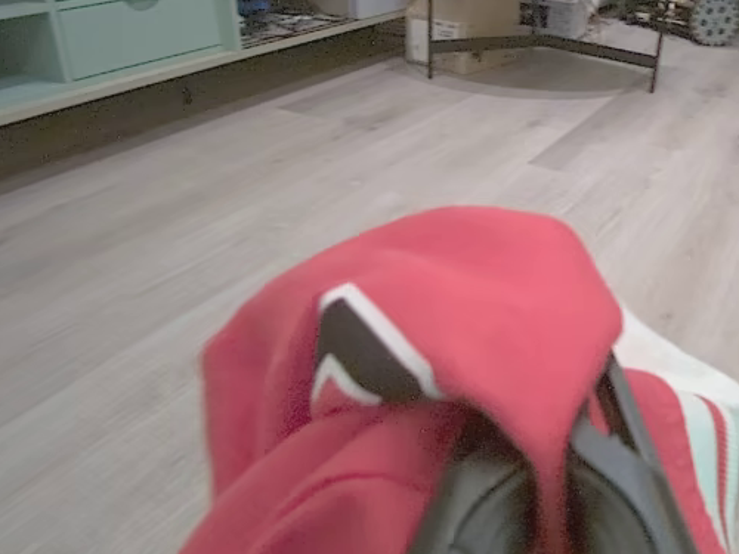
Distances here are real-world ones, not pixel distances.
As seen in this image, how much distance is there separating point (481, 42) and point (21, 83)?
4.208ft

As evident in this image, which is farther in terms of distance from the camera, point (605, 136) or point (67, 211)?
point (605, 136)

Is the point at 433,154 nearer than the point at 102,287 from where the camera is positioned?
No

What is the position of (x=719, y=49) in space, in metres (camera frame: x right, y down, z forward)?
(1.411, -0.929, 2.761)

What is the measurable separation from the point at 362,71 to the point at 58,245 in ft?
4.070

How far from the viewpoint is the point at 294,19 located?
2.190 m

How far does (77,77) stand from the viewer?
5.366 feet

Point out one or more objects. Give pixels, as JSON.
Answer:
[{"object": "cloth", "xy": [401, 359]}]

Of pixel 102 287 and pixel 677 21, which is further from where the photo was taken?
pixel 677 21

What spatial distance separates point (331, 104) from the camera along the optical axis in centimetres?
213.2

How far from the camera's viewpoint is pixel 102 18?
1631 millimetres

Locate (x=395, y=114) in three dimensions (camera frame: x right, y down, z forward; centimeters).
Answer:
(7.1, -44.0, 202.9)

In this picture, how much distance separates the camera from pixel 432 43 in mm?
2294

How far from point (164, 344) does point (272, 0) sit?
138.1 centimetres

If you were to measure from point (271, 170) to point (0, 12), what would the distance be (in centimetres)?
56.1

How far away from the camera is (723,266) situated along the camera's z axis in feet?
4.171

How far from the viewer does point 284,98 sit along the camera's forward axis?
2.186m

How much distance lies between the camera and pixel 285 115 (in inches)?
80.35
